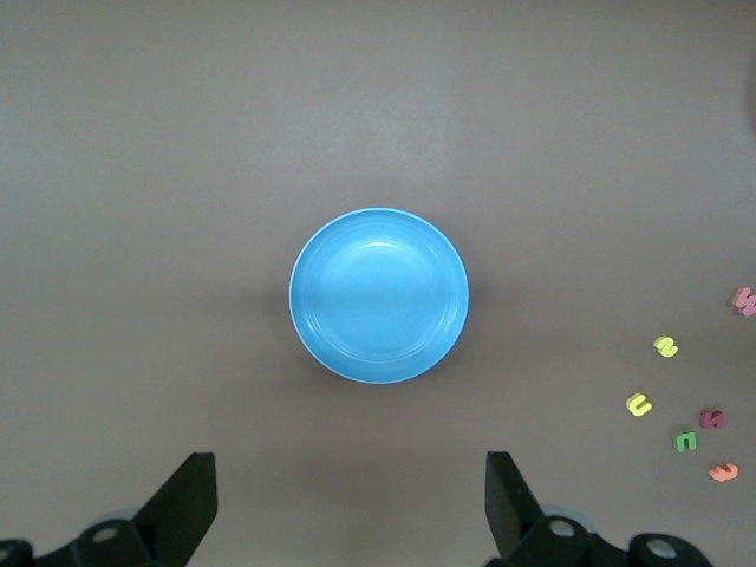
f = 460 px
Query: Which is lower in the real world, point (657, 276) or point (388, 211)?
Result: point (657, 276)
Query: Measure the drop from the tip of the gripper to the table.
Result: 0.367 m
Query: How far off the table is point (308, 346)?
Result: 0.025 m
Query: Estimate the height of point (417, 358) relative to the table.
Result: 0.017 m
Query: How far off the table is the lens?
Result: 0.518 m
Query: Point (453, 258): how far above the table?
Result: 0.023 m
